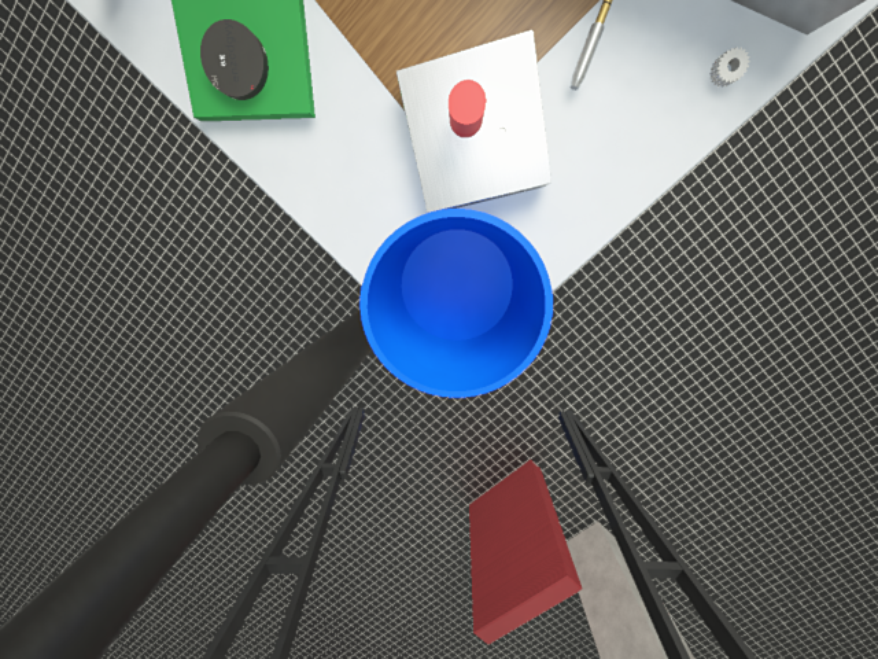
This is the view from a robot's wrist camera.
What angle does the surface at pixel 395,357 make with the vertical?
2°
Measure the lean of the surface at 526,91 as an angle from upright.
90°
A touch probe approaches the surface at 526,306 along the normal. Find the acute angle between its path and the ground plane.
3°
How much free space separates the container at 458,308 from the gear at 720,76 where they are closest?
18.9 centimeters
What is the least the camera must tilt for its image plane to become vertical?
74°
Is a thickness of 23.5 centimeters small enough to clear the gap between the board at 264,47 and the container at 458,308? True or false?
false
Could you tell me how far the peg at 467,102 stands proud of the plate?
3.1 centimeters
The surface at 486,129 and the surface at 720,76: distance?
17.2 centimeters
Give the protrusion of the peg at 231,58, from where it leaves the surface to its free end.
0.7 centimeters
